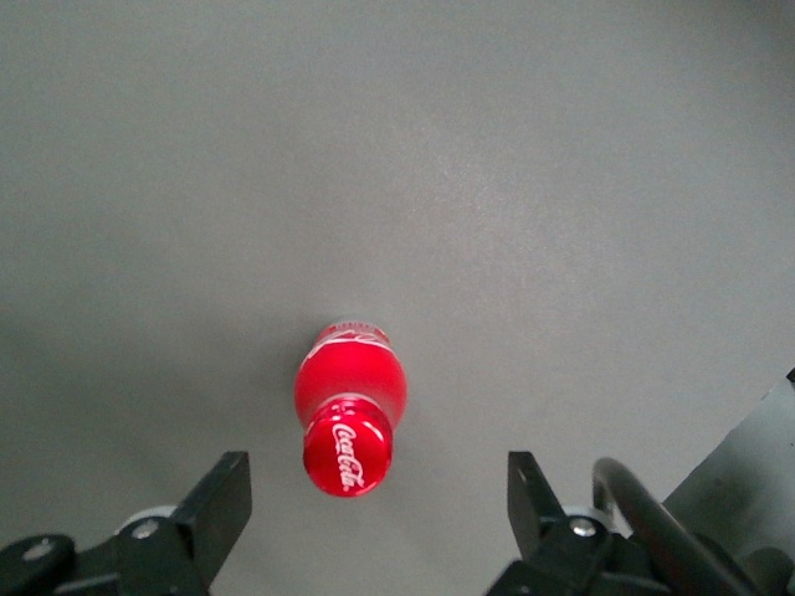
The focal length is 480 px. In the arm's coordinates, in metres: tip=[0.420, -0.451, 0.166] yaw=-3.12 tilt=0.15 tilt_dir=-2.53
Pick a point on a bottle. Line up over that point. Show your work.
Bottle: at (340, 441)
Going straight down, the gripper lands at: (373, 463)
Gap right in the picture ≈ -0.010 m
Gap up in the picture ≈ 0.014 m
Picture right, in the arm's axes = (cos(yaw), sin(yaw)) = (cos(-3.12), sin(-3.12)) = (-1.000, -0.022)
Picture up, in the arm's axes = (-sin(yaw), cos(yaw)) = (0.022, -1.000)
Move = gap right × picture right + gap up × picture up = -0.010 × (-1.000, -0.022) + 0.014 × (0.022, -1.000) = (0.010, -0.014) m
Goal = tip + move = (0.420, -0.451) + (0.010, -0.014) = (0.430, -0.465) m
Length of the move = √(0.010² + (-0.014)²) = 0.017 m
Already lined up (within 0.02 m)? 0.017 < 0.02, so yes
